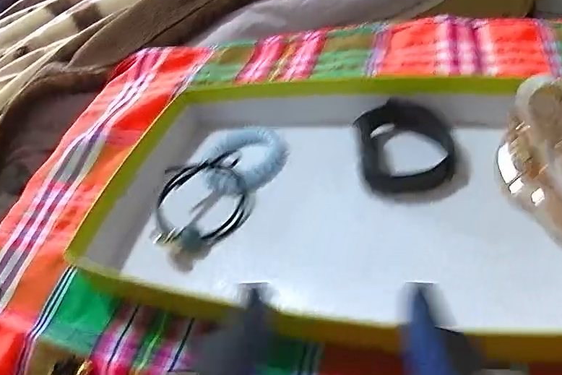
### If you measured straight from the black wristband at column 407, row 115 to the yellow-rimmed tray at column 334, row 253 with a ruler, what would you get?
0.09 metres

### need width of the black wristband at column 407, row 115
0.05 metres

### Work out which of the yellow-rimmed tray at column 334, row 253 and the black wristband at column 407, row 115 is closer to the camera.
the yellow-rimmed tray

